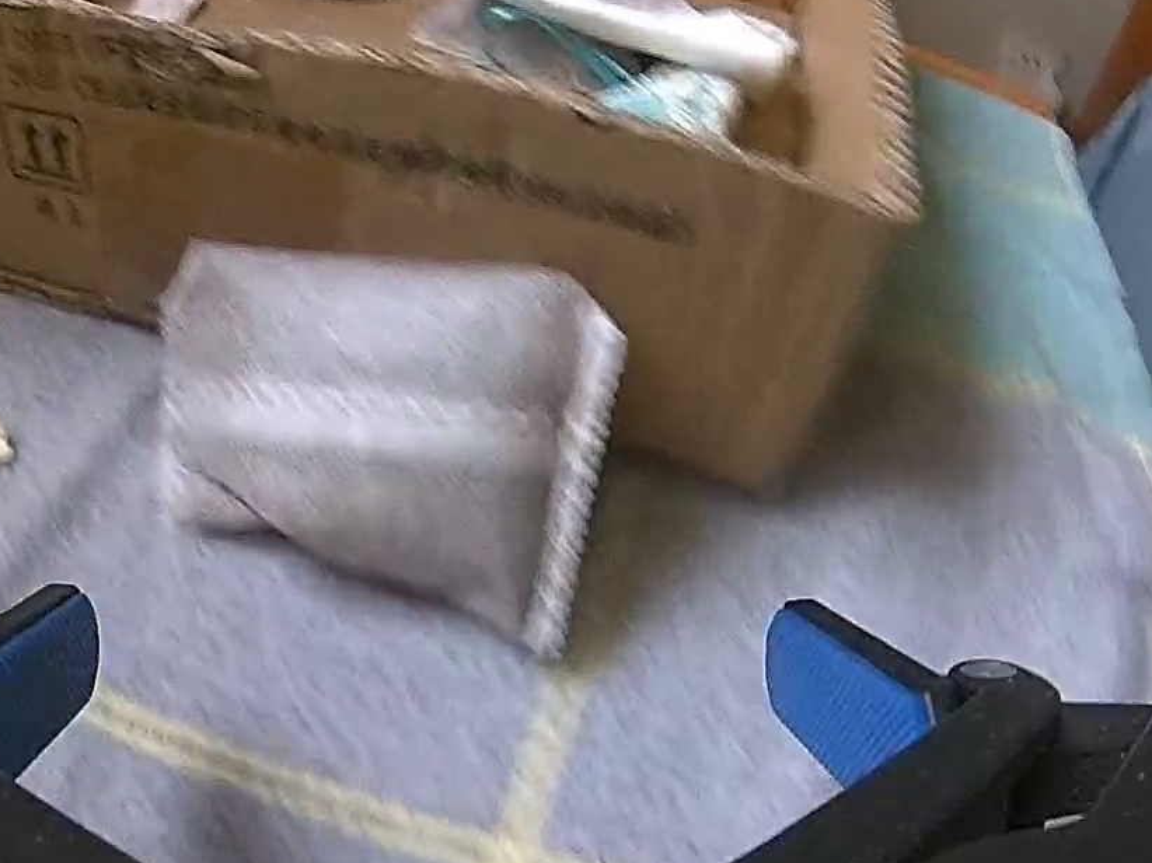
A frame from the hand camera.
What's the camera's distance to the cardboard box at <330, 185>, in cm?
18.9 cm

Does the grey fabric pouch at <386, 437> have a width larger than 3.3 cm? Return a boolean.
True

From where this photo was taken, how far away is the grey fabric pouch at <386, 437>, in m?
0.185 m

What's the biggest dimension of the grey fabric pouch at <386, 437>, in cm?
8.4 cm

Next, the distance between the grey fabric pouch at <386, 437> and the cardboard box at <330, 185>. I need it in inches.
1.9 in

